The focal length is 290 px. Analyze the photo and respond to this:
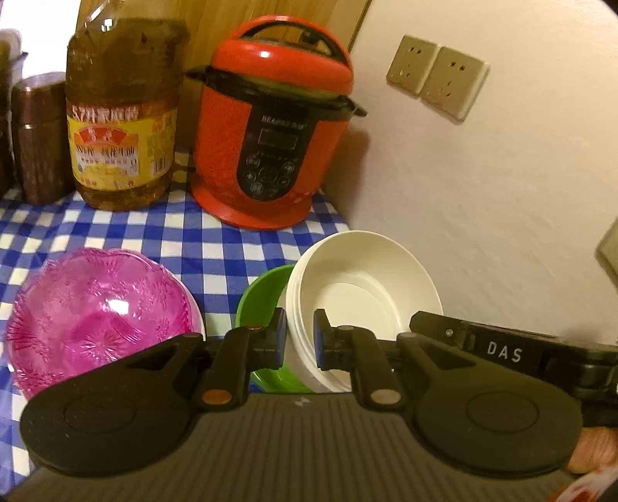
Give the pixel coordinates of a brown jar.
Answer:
[38,139]

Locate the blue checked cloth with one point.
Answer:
(216, 247)

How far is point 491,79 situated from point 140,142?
431 mm

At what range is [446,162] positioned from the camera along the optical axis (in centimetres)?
31.7

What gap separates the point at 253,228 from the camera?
408mm

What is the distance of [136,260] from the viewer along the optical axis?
0.838ft

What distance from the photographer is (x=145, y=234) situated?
1.132 ft

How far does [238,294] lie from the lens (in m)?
0.328

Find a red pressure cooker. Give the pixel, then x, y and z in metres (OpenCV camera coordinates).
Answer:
(274, 128), at (-0.029, -0.130, 0.304)

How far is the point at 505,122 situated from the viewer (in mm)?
234

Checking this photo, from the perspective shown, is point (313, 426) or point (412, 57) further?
point (412, 57)

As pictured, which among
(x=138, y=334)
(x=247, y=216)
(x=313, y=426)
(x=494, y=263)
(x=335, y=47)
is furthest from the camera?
(x=247, y=216)

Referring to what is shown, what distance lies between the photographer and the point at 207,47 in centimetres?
38.3

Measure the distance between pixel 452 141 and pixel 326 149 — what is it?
6.49 inches

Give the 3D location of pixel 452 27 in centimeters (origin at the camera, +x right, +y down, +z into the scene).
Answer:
(20.7, -29.5, 26.6)

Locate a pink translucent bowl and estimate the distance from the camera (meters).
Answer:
(96,317), 0.228 meters

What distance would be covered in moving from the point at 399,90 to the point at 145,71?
0.355m

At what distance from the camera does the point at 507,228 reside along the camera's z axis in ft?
0.807

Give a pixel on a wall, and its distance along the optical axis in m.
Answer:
(502,201), 0.251 m

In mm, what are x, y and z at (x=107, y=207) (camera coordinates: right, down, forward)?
(-276, -53, 342)

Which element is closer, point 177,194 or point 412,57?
point 412,57

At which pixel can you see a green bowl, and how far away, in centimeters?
(263, 294), 25.6 centimeters

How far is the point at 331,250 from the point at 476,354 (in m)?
0.118
